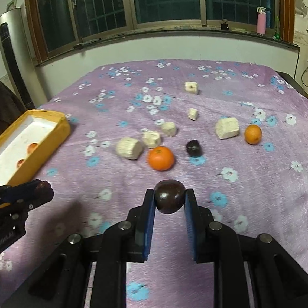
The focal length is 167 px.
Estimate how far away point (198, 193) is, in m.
0.191
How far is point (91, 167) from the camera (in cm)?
23.7
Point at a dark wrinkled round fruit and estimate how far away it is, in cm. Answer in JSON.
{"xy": [194, 148], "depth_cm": 22.6}
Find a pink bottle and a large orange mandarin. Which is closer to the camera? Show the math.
Pink bottle: pixel (261, 24), depth: about 75.8 cm
Large orange mandarin: pixel (160, 158), depth: about 20.9 cm
Compare the depths: 20.9 < 75.8
Closer to the camera: large orange mandarin
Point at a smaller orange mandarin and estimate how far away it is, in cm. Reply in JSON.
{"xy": [253, 134], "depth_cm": 22.7}
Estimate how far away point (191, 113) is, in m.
0.289
